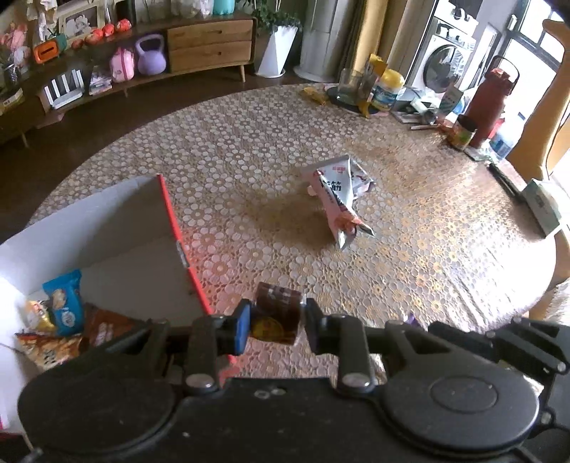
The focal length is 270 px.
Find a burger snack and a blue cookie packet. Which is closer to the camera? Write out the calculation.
Burger snack: at (278, 309), depth ≈ 13.9 cm
Blue cookie packet: at (62, 290), depth ≈ 23.6 cm
Depths: 13.9 < 23.6
Closer to the camera: burger snack
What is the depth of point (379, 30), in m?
1.189
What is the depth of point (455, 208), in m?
0.438
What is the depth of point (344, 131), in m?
0.507
